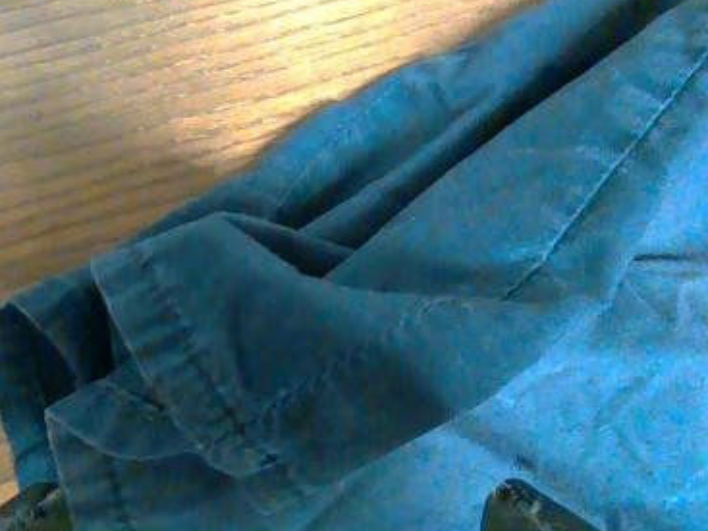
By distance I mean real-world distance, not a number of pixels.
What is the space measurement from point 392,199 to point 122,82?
0.304 ft

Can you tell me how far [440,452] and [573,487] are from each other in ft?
0.15

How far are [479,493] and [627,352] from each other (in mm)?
64

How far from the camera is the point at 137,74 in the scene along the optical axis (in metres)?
0.20

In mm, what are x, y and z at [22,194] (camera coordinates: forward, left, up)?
(175, 98, 21)

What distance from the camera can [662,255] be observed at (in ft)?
0.72

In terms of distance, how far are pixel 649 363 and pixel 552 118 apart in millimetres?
82

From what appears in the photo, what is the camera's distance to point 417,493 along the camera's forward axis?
17.8cm

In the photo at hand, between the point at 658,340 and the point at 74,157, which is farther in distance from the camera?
the point at 658,340

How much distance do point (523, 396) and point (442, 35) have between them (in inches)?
5.05

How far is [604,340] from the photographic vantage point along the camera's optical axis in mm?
200

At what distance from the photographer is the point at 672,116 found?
0.18m

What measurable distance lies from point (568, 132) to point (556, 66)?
0.187ft

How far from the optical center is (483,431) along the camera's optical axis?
0.612 feet

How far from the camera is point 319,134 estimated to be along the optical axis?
0.20 metres

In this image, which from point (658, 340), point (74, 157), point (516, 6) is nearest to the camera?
point (74, 157)

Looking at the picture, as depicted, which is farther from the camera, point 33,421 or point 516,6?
point 516,6

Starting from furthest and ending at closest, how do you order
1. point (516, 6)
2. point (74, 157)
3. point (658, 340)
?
point (516, 6), point (658, 340), point (74, 157)

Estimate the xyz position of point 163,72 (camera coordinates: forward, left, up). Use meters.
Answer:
(0.198, 0.062, 0.062)

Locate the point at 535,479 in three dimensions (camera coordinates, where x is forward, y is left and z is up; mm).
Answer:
(190, -53, -64)

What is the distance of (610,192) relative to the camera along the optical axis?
0.17 metres

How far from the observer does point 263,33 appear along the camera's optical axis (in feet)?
0.69

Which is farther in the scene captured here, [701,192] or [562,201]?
[701,192]
